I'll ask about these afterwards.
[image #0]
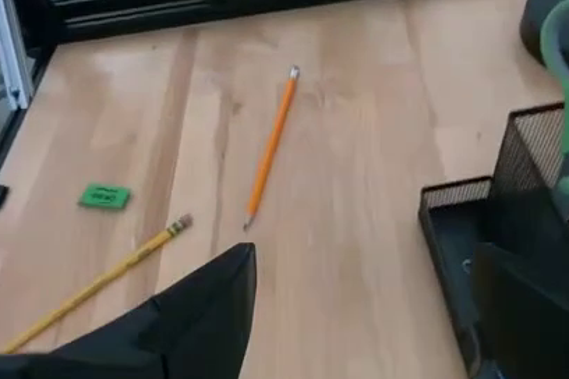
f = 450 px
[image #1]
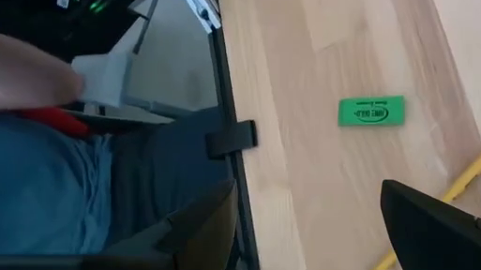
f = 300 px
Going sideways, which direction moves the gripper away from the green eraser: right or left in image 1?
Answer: left
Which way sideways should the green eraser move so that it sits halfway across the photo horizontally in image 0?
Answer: right
